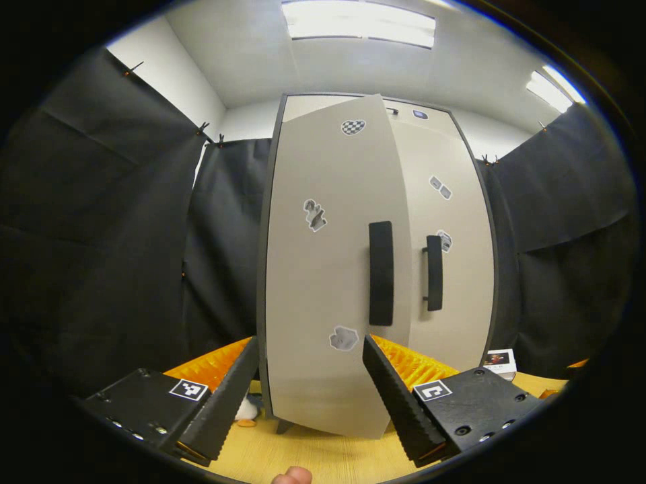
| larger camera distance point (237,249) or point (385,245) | Point (237,249). |
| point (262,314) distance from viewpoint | 14.8 inches. |
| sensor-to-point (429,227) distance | 14.7 inches. |
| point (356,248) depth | 14.4 inches. |
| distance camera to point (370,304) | 13.1 inches. |
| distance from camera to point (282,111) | 18.8 inches. |
